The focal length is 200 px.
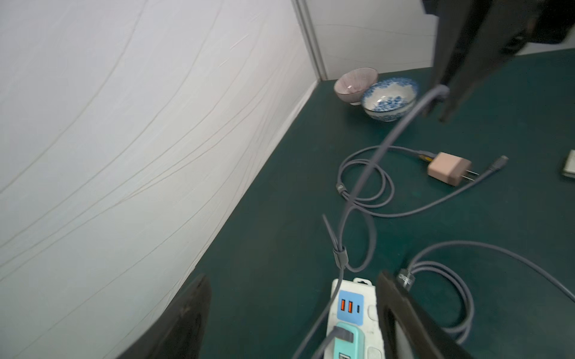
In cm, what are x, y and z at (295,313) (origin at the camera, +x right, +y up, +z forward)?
(1.8, -21.2, 32.6)

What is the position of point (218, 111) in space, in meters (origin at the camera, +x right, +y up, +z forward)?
(-0.159, 0.141, 0.489)

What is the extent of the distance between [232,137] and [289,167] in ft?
0.555

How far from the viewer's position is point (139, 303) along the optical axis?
1.359 ft

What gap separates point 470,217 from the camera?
11.83 inches

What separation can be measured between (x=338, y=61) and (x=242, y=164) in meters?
0.486

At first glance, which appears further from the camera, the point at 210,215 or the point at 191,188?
the point at 210,215

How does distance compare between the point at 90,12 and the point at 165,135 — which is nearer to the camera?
the point at 90,12

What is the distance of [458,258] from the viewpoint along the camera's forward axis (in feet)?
0.915

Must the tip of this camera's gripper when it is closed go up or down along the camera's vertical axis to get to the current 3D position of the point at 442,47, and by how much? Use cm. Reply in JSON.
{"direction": "up", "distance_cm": 13.7}

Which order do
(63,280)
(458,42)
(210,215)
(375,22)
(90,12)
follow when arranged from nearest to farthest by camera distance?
1. (458,42)
2. (90,12)
3. (63,280)
4. (210,215)
5. (375,22)

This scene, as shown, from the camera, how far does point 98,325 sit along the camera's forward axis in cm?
36.8

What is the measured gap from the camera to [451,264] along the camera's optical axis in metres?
0.279

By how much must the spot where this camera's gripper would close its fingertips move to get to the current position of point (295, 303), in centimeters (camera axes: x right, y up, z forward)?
(1.8, -15.3, 24.0)

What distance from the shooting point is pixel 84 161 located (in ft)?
1.054

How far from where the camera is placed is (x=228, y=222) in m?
0.517

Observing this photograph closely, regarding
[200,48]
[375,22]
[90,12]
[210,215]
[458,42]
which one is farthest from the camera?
[375,22]

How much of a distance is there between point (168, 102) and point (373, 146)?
1.457 feet

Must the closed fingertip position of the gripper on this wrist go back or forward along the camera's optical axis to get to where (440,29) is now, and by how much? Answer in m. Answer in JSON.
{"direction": "forward", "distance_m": 0.050}

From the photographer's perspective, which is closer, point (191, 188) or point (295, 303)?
point (295, 303)

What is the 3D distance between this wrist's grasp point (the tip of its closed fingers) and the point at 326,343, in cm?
23.1

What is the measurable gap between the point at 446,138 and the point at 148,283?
0.665 metres

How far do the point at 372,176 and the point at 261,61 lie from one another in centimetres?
41.4

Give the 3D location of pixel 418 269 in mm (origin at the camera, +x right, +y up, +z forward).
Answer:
(192, -129, 288)

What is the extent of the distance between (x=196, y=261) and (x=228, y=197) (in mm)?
163

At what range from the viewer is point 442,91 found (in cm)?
15.6

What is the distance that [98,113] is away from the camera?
0.325m
